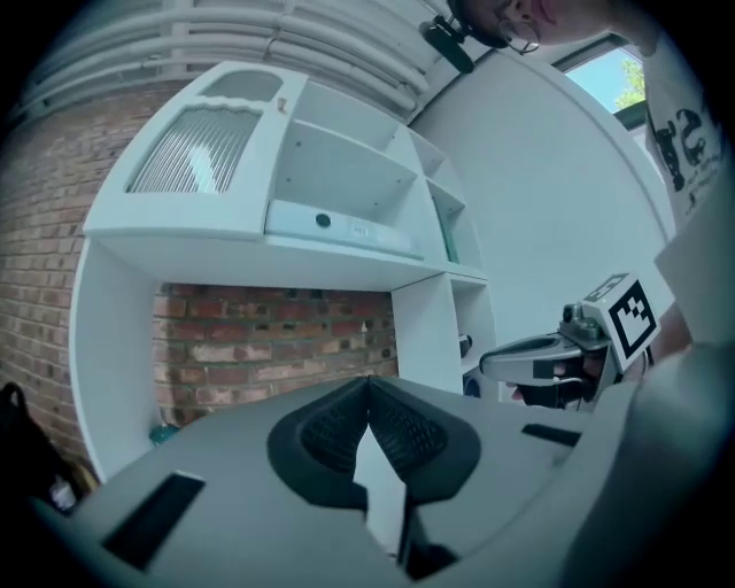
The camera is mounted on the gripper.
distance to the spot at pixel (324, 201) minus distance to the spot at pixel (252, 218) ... 371 millimetres.
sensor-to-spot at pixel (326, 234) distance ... 266 millimetres.
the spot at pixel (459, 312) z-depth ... 657 millimetres.
